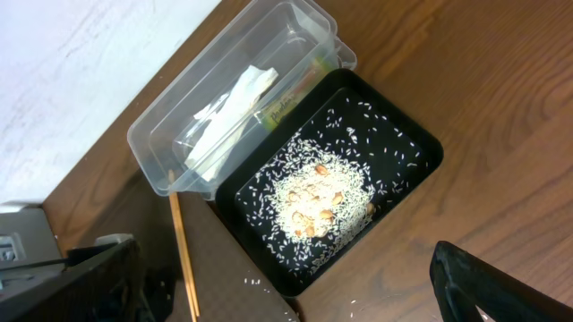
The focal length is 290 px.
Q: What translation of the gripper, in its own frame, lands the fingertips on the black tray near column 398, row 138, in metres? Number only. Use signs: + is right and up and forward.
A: [0.151, -0.063, 0.293]
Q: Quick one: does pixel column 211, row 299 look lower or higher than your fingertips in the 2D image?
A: Lower.
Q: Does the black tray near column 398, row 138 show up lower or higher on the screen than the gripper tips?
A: Higher.
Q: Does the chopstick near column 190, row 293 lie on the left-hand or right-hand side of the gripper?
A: left
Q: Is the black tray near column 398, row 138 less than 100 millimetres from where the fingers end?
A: No.
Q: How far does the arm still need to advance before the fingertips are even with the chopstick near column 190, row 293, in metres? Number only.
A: 0.252
